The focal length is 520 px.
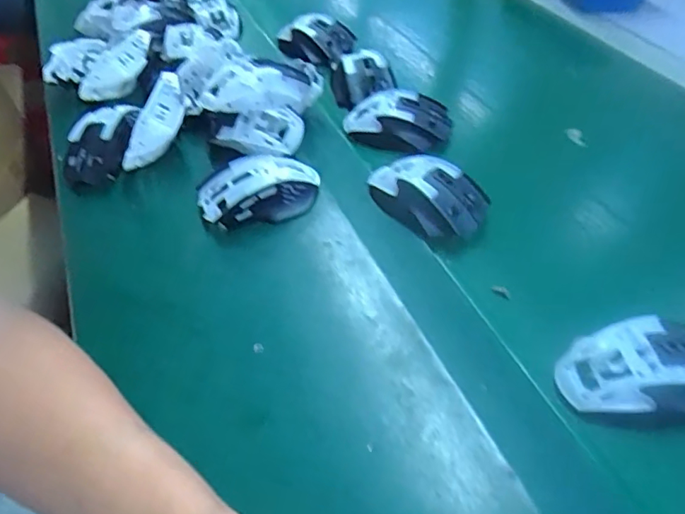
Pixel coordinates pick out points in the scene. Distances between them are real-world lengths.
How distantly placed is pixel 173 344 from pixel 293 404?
0.110 metres

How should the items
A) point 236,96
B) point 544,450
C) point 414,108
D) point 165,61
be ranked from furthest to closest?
point 165,61
point 414,108
point 236,96
point 544,450

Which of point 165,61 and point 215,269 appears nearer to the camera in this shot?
point 215,269

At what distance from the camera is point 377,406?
1.181 ft

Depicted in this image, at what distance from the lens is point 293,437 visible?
1.146 feet

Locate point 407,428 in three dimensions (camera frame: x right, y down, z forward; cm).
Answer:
(4.4, 11.5, 35.0)

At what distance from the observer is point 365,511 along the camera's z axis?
12.71 inches

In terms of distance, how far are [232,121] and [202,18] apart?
0.288m

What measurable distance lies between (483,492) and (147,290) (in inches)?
11.90

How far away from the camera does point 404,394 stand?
14.33 inches

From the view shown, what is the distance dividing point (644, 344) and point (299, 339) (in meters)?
0.246

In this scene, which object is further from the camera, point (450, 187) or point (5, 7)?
point (5, 7)

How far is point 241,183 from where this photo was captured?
475 mm

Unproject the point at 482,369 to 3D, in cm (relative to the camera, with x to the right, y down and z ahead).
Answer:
(10.2, 8.2, 38.0)

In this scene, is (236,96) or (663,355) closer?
(663,355)

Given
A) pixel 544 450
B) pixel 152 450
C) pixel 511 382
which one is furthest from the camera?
pixel 511 382

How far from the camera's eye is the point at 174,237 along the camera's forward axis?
47.9 centimetres

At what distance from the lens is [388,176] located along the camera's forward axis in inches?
19.30

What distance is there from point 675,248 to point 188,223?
960 mm

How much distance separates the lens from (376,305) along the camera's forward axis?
1.370ft

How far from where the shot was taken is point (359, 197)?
503 millimetres

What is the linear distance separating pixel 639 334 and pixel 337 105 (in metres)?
0.403

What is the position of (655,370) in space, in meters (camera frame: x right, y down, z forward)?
(0.209, 0.076, 0.350)
